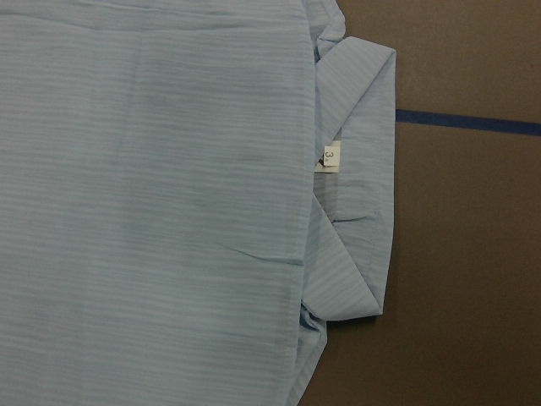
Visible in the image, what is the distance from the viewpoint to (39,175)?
1.004ft

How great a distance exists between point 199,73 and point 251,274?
0.16m

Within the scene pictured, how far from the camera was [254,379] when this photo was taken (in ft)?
0.88

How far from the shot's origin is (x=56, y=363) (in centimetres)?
27.8

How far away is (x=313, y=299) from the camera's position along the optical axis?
272mm

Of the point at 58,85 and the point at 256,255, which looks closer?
the point at 256,255

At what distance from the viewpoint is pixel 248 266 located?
0.28 meters

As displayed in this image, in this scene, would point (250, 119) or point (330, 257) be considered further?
point (250, 119)

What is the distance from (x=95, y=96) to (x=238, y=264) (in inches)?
7.04

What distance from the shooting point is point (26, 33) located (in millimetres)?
328

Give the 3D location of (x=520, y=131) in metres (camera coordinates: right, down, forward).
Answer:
(0.186, -0.053, 0.292)

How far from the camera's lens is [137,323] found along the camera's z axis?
0.28 metres

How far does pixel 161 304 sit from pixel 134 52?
202 millimetres

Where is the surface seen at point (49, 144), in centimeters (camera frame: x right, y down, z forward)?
(-17.6, -4.6, 31.0)

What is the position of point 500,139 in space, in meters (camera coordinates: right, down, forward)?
(0.171, -0.047, 0.292)

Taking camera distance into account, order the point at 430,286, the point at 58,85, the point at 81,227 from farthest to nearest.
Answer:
the point at 58,85 → the point at 81,227 → the point at 430,286

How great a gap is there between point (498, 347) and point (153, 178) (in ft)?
0.90

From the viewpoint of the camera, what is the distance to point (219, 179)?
0.971ft

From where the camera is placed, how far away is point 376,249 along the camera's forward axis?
0.919ft

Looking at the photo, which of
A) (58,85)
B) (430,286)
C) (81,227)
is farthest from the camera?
(58,85)

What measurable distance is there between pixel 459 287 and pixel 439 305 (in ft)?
0.06

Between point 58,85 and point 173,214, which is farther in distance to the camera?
point 58,85

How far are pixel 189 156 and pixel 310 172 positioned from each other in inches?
3.69
